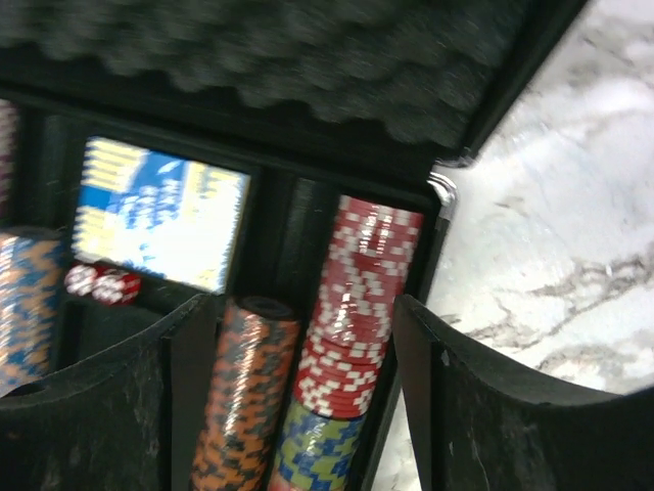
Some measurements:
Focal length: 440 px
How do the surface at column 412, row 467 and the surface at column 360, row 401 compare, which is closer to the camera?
The surface at column 360, row 401.
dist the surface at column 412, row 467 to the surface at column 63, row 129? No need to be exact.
Roughly 11 inches.
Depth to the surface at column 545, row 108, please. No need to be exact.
Roughly 9 inches.
